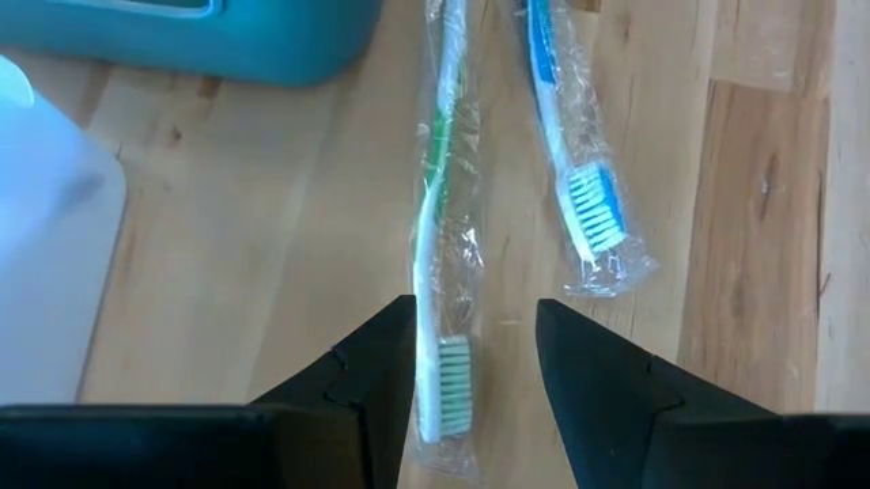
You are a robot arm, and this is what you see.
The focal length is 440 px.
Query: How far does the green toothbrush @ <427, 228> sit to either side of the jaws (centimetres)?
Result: Left: 1.4 cm.
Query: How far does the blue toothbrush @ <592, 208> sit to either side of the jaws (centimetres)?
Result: Right: 3.9 cm.
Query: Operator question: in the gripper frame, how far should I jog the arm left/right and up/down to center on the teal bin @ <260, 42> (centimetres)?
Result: Left: 6.2 cm and up: 6.8 cm.
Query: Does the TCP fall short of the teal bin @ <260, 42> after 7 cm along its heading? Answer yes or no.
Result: No.
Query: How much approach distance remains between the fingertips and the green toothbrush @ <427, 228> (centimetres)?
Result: 4.3 cm.
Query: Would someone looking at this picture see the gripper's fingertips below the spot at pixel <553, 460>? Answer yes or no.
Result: No.
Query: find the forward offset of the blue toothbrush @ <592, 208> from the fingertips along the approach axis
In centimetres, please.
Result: 4.0 cm.
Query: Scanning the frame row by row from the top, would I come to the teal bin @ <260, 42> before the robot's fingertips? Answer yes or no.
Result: Yes.
